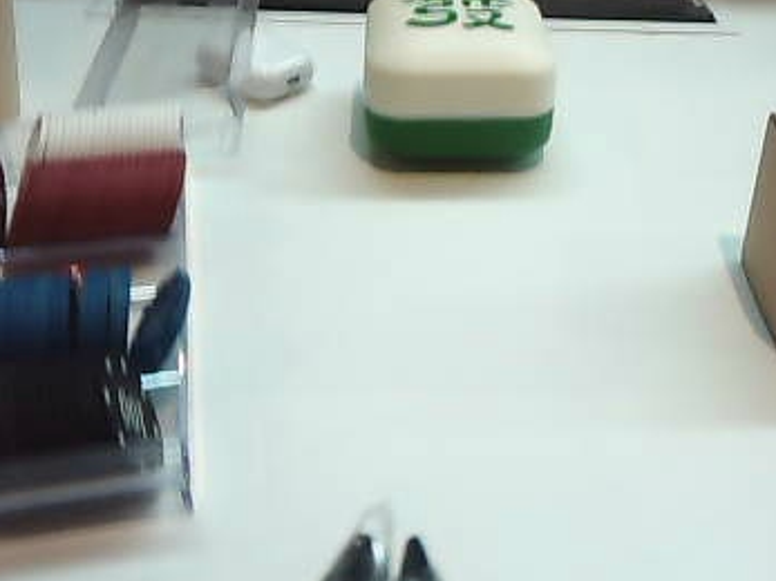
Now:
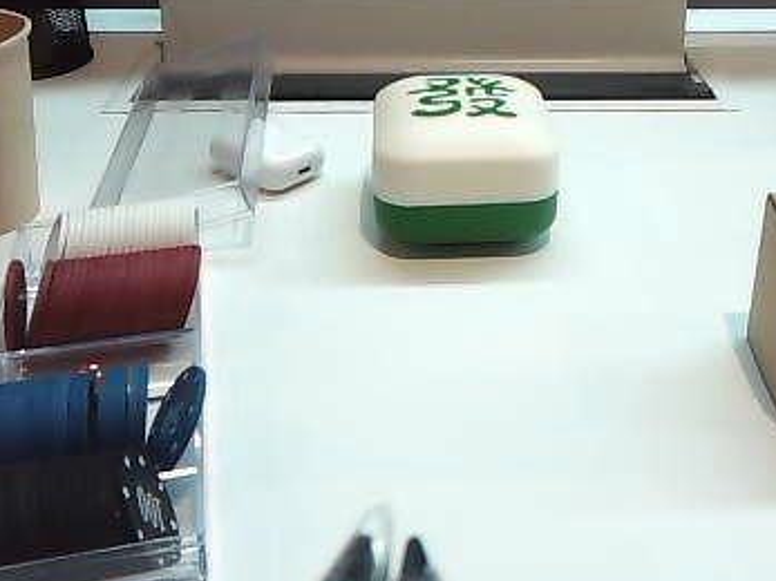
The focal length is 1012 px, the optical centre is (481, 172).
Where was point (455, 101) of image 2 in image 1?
[451, 11]
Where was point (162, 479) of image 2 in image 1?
[144, 384]
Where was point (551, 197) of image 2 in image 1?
[547, 114]
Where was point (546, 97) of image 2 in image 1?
[544, 14]
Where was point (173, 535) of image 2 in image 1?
[156, 442]
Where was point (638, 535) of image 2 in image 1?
[627, 451]
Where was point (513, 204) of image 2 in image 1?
[508, 119]
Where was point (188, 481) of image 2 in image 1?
[172, 389]
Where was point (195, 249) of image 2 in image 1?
[180, 155]
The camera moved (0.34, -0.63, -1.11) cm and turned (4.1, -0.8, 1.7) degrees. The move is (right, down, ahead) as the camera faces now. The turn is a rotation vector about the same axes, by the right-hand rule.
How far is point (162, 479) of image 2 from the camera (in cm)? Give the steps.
Same point in image 1: (144, 384)
Lens distortion: small
Corrected for the turn = (144, 384) rotated by (-4.1, 0.8, -1.7) degrees = (161, 470)
Parallax in y = 470 − 479 = -9 px, too small to triangulate
Estimated depth ≈ 31.9 cm
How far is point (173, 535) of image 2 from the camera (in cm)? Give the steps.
Same point in image 1: (156, 442)
Lens distortion: small
Corrected for the turn = (156, 442) rotated by (-4.1, 0.8, -1.7) degrees = (174, 529)
Parallax in y = 529 − 535 = -6 px, too small to triangulate
Estimated depth ≈ 29.5 cm
